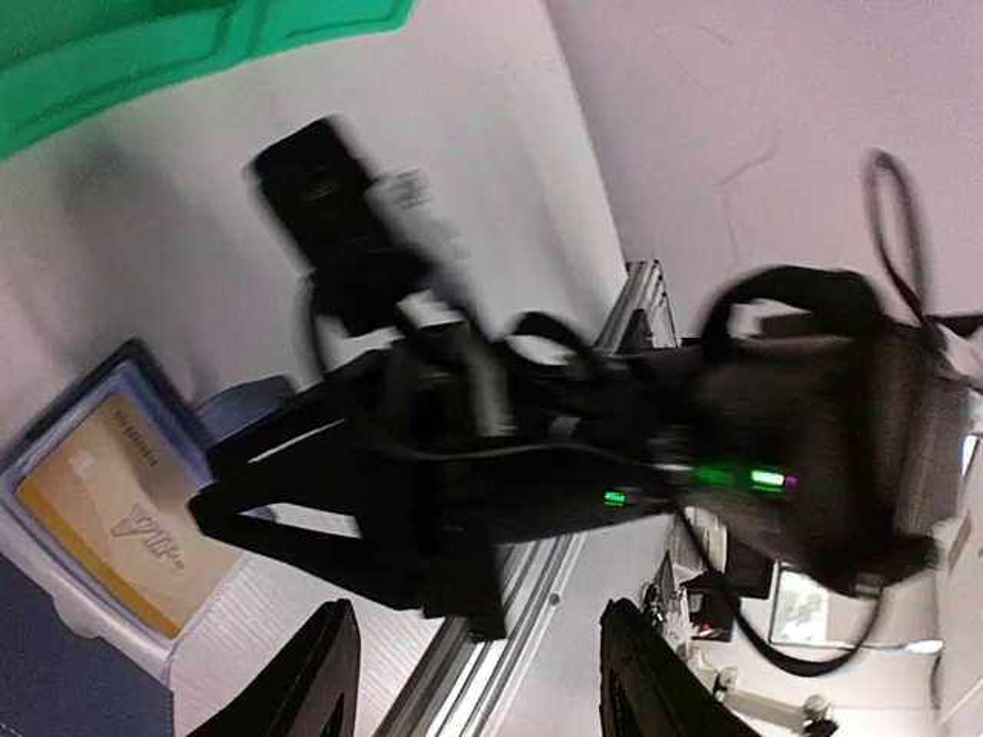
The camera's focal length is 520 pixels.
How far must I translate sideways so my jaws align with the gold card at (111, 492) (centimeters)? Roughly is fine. 13 cm to the left
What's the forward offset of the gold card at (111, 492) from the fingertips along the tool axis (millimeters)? ~55 mm
